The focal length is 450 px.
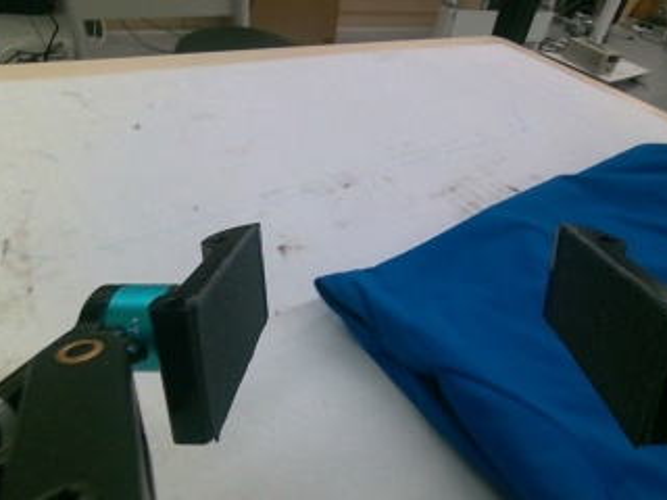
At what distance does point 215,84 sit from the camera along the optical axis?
38.7cm

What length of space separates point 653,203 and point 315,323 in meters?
0.260

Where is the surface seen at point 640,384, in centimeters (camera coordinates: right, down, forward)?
(5.2, 2.3, 7.3)

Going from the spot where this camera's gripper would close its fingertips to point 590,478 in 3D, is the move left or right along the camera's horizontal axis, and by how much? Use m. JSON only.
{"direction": "right", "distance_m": 0.072}

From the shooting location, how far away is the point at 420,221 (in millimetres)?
277

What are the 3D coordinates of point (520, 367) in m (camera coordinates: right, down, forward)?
(0.082, 0.052, 0.193)

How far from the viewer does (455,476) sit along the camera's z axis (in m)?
0.162

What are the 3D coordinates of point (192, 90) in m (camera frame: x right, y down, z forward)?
(-0.112, -0.128, 0.372)

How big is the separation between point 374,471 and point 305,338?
0.208 feet

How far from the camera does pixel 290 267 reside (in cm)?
23.4

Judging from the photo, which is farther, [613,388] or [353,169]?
[353,169]

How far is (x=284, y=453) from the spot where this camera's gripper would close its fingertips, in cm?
9.0

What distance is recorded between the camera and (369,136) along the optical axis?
13.90 inches

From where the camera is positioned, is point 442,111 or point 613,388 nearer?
point 613,388

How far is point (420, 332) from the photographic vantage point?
0.183 m

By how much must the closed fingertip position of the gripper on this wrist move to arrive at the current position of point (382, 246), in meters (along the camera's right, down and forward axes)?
(0.010, -0.009, 0.143)

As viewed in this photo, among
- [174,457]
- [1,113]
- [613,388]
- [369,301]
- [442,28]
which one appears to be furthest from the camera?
[442,28]

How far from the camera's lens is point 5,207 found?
242 millimetres

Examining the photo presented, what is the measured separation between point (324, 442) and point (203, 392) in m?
0.105

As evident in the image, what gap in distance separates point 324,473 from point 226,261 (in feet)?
0.348

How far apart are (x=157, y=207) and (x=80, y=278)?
0.197 ft

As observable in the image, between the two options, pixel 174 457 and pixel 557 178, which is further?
pixel 557 178

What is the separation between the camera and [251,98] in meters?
0.374

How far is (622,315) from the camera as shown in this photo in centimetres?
7.8

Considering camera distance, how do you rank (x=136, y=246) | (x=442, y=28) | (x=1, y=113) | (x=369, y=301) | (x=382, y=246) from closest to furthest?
(x=369, y=301) → (x=136, y=246) → (x=382, y=246) → (x=1, y=113) → (x=442, y=28)

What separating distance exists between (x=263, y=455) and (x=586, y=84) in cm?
59.0

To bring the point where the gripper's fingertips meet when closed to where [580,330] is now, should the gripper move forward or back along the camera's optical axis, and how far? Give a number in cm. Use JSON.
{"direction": "back", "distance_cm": 2.1}
